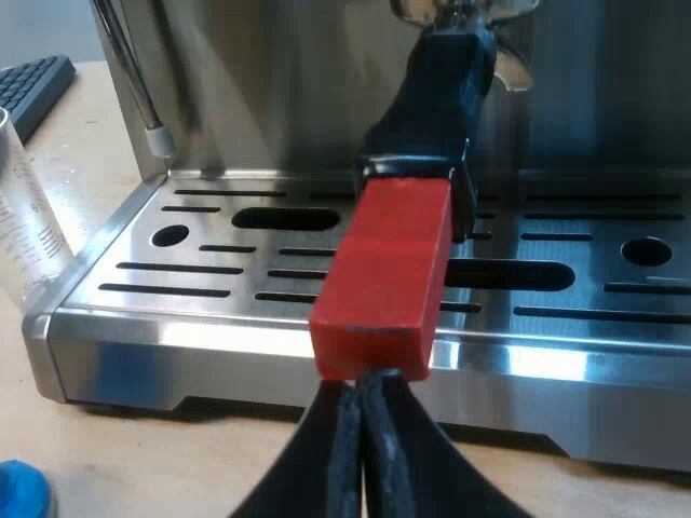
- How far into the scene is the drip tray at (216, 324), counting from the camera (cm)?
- 28.0 cm
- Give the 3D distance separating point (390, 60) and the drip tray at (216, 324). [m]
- 0.147 m
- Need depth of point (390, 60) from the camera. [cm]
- 31.3 cm
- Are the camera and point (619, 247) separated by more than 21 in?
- no
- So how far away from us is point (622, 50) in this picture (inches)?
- 11.2 in
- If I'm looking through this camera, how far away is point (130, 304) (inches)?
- 11.7 in
